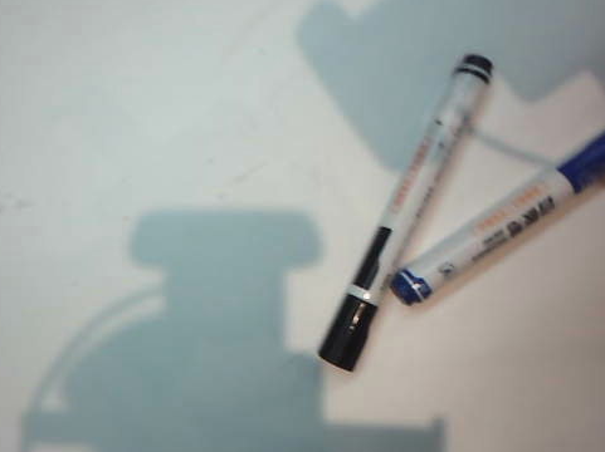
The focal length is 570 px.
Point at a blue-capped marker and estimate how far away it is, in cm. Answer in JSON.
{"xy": [533, 200], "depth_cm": 23.5}
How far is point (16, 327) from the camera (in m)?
0.292
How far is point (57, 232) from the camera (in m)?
0.289
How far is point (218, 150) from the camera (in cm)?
27.5
